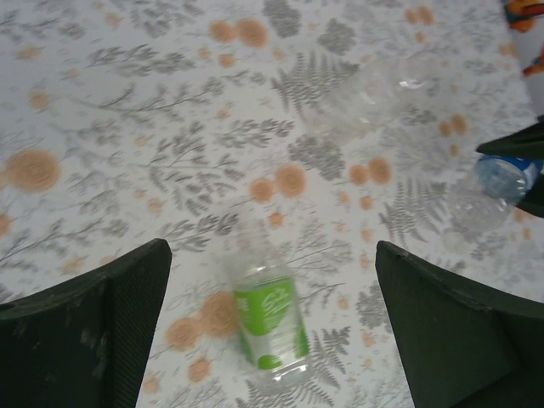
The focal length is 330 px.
Horizontal move in the image needed to bring the green bottle located at (268, 319) to the plain bottle located at (374, 93): right.
the on-screen vertical direction for getting the green bottle located at (268, 319) to the plain bottle located at (374, 93) is up
Compared with the green bottle located at (268, 319), the plain bottle located at (374, 93) is, in distance from the camera, farther.
